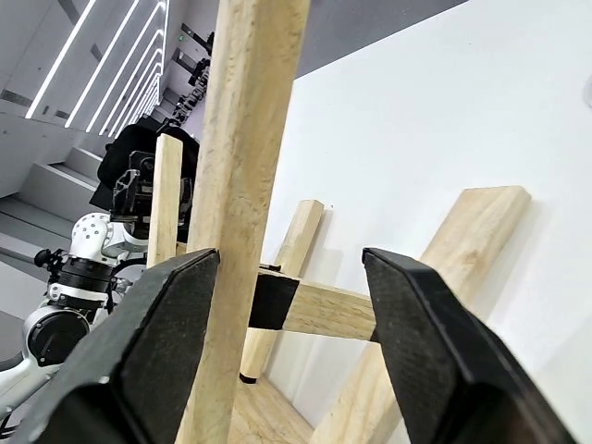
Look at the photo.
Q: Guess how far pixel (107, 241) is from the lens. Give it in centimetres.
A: Its depth is about 38.8 cm.
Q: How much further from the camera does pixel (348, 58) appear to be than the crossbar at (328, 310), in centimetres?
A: Looks like 37.2 cm.
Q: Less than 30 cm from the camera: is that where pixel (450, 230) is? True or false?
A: true
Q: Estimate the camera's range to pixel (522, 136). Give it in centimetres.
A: Looks like 21.5 cm.
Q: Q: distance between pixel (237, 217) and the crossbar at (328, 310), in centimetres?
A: The distance is about 8.5 cm.
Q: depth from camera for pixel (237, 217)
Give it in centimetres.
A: It's 10.2 cm away.
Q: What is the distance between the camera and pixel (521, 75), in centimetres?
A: It's roughly 23.7 cm from the lens.
